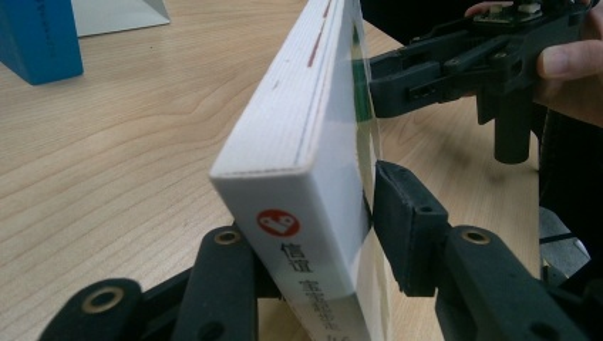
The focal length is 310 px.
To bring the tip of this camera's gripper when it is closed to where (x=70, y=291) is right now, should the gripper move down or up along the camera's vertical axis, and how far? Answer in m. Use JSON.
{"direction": "down", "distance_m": 0.039}

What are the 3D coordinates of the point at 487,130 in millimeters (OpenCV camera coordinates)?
(217, -46, 356)

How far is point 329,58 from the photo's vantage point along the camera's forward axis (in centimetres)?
7.9

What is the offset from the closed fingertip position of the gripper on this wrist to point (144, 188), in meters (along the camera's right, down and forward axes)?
(-0.089, 0.003, 0.040)

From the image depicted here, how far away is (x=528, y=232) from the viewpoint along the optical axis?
25.0cm

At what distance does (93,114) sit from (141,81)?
1.66 inches

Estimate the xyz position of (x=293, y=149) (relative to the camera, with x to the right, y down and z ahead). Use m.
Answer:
(-0.001, -0.003, 0.053)

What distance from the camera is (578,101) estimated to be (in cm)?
22.4

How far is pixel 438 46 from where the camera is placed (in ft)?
0.71

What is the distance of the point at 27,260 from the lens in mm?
116

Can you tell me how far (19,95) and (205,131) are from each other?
0.312 feet

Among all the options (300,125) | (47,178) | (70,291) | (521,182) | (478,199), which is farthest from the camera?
(521,182)

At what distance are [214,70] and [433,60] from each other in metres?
0.16

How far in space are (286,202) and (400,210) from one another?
0.04 m

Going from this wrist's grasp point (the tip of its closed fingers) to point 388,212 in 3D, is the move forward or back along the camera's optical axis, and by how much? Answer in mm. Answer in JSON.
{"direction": "back", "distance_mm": 27}

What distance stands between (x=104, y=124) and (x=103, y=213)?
0.06 metres

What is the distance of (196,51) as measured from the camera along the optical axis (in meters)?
0.25

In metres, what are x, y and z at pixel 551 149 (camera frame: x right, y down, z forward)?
(0.271, -0.022, 0.330)

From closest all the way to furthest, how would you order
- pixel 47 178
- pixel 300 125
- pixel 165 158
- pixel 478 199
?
pixel 300 125 → pixel 47 178 → pixel 165 158 → pixel 478 199

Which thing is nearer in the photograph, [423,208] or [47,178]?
[423,208]

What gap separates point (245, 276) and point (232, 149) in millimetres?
24

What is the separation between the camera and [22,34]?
149mm

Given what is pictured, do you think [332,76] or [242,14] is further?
[242,14]

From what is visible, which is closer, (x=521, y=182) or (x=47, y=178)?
(x=47, y=178)

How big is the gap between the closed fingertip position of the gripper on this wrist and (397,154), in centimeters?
15.9

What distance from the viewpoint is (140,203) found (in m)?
0.15

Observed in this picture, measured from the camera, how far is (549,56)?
0.17 m
